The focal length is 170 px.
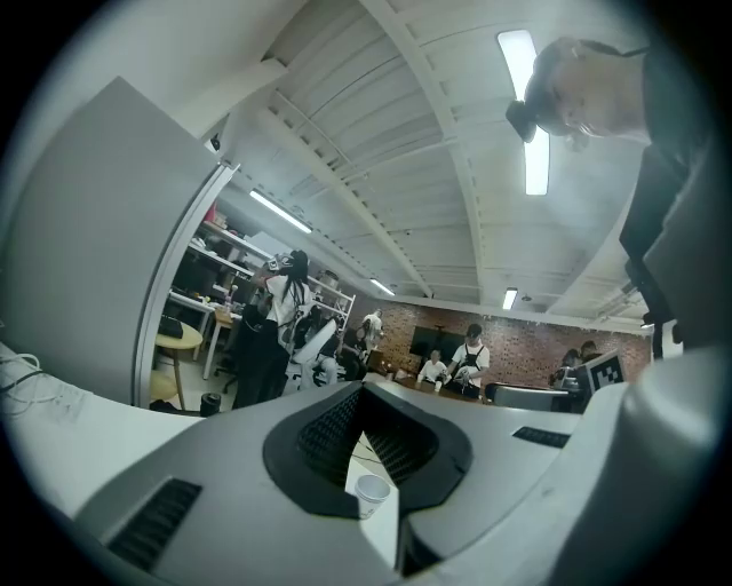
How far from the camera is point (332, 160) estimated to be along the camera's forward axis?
71.64 inches

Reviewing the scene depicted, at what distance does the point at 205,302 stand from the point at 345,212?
8.527 feet

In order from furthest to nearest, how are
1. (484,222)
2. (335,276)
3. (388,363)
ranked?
(388,363)
(335,276)
(484,222)

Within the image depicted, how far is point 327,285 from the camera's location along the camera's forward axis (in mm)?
3989

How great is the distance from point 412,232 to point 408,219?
33.8 centimetres

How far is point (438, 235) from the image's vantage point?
2562 mm

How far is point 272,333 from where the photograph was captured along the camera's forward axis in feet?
3.952

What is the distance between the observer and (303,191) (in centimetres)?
253.6

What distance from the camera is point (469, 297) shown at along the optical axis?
433.6 cm

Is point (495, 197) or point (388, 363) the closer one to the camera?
point (495, 197)

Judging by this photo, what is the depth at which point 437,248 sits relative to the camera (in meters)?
2.920

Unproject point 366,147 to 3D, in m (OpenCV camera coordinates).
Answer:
(0.022, -1.578, 1.529)

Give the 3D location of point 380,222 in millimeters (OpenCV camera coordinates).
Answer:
(264, -1192, 2769)

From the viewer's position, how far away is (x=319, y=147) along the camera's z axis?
1.651 metres

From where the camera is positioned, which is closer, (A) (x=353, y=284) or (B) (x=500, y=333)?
(B) (x=500, y=333)

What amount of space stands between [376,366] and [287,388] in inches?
137.31

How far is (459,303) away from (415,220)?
3206 mm
